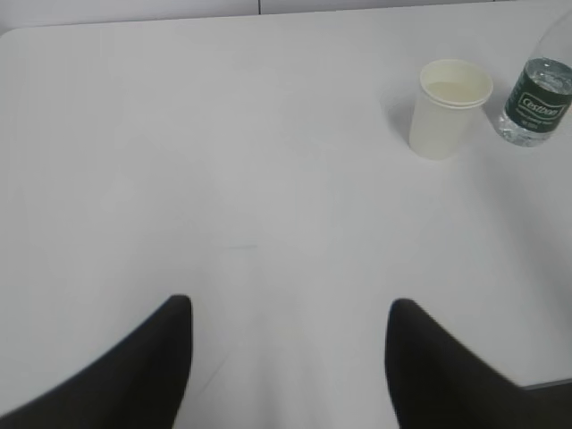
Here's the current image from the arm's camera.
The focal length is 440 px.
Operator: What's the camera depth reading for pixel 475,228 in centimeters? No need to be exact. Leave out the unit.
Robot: 43
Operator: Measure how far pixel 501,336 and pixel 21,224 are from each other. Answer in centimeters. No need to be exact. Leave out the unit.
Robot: 44
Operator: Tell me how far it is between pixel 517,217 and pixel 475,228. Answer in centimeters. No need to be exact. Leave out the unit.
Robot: 5
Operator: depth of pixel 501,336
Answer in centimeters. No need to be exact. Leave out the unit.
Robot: 36
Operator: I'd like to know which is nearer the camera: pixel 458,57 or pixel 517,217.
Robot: pixel 517,217
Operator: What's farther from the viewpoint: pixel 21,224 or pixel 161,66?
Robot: pixel 161,66
